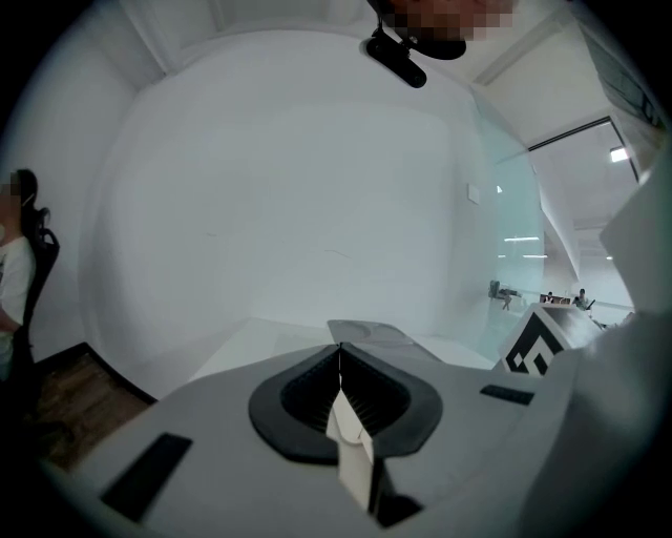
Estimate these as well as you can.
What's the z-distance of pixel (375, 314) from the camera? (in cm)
49.2 cm.
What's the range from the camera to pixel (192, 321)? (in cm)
39.8 cm.
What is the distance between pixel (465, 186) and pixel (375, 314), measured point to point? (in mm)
660 mm.
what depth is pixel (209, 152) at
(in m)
0.355 m.
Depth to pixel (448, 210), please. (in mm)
513 mm.
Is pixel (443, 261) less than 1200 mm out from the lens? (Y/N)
Y.
